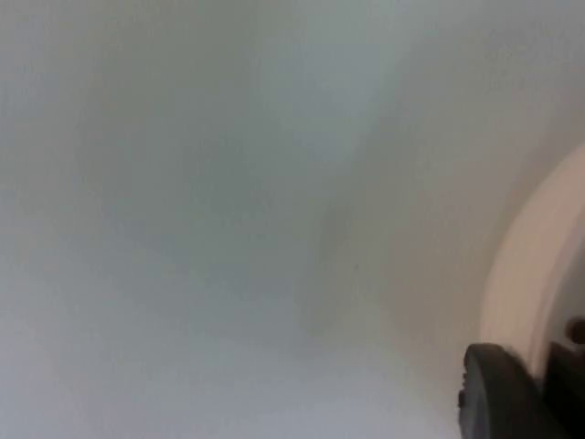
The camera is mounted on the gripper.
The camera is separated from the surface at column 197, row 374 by 6.5in.
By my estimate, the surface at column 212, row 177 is 6.4in from the camera.
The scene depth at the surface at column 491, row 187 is 6.9in.
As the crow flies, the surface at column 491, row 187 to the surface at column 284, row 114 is 2.7in.
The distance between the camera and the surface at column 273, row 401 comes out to 6.6in.
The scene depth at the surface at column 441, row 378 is 6.9in.
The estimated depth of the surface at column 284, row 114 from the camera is 6.5in.
